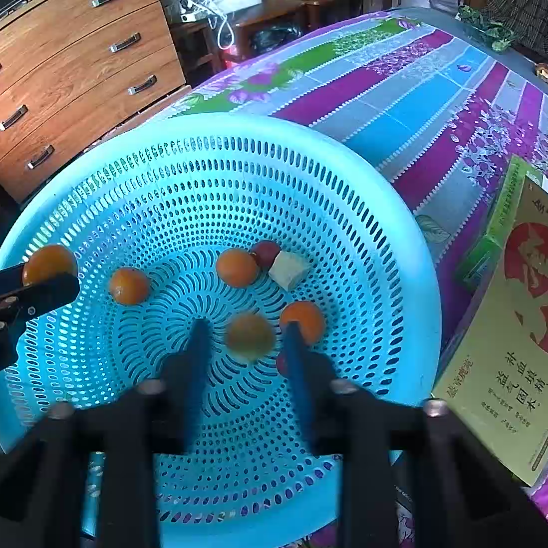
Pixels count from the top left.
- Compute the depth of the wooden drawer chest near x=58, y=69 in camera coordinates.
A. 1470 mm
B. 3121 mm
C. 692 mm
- C. 692 mm
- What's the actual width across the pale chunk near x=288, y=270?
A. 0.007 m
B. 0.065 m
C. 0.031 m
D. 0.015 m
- C. 0.031 m
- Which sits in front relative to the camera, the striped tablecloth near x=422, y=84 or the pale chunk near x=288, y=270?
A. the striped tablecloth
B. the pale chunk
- B. the pale chunk
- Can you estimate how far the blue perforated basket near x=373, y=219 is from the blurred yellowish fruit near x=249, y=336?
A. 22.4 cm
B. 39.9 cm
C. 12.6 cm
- C. 12.6 cm
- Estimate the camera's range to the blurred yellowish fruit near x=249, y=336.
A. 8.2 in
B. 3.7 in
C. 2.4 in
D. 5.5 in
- A. 8.2 in
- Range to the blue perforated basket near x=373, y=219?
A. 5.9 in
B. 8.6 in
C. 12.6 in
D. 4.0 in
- B. 8.6 in
